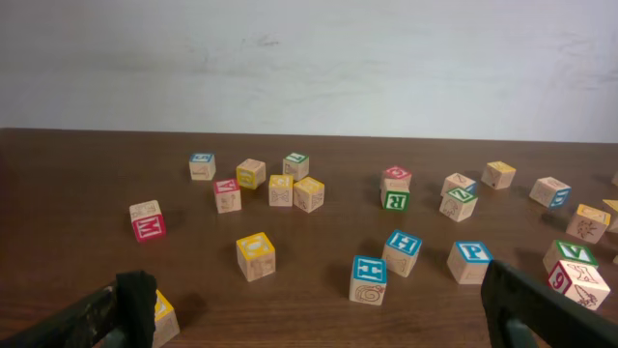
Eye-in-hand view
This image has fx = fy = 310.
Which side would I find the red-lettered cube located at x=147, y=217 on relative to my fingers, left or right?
left

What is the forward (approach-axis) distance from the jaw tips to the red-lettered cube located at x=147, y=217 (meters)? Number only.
0.21

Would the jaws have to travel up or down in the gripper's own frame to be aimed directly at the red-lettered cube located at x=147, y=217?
down

